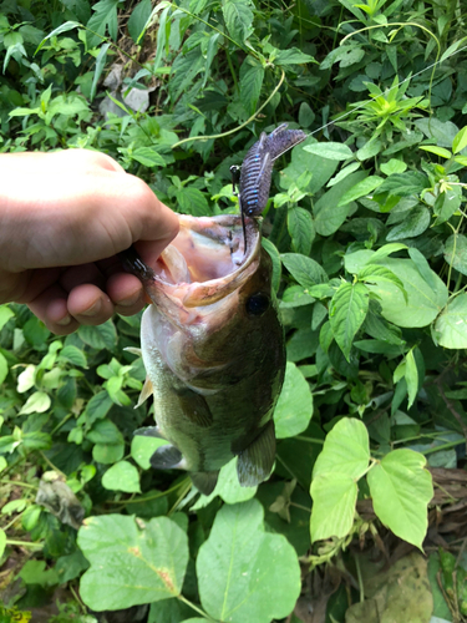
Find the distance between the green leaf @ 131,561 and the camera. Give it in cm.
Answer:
Close to 62.5 cm.
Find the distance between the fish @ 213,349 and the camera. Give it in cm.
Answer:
Close to 38.4 cm.
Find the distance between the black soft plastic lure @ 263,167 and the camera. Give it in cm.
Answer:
Close to 33.0 cm.
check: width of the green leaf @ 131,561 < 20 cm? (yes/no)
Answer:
yes
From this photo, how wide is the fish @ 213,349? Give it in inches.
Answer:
3.8 in
